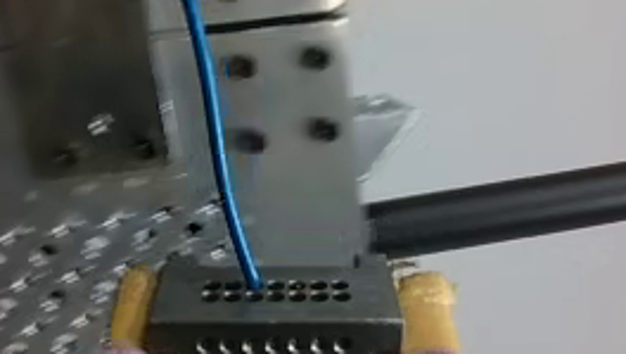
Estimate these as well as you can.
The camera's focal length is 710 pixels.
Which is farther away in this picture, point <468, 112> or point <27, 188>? point <468, 112>
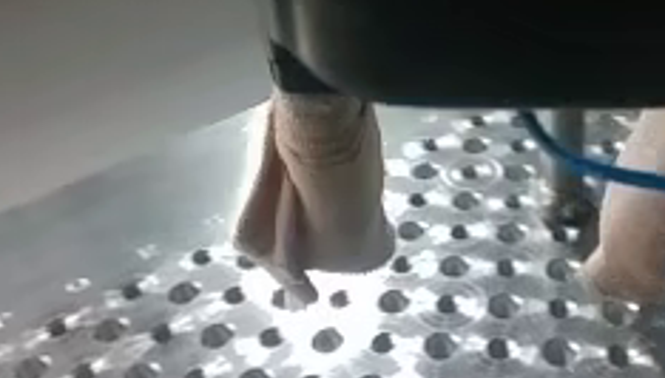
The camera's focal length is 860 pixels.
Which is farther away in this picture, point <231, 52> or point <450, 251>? point <231, 52>
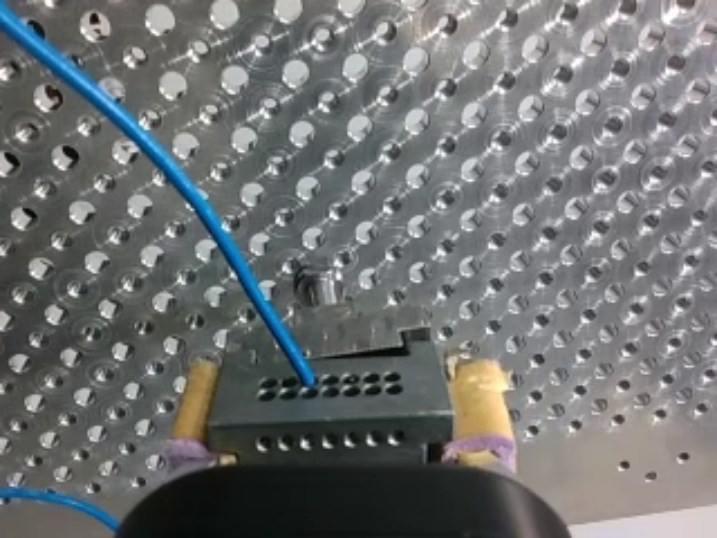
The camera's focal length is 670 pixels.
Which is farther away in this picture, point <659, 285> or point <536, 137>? point <659, 285>
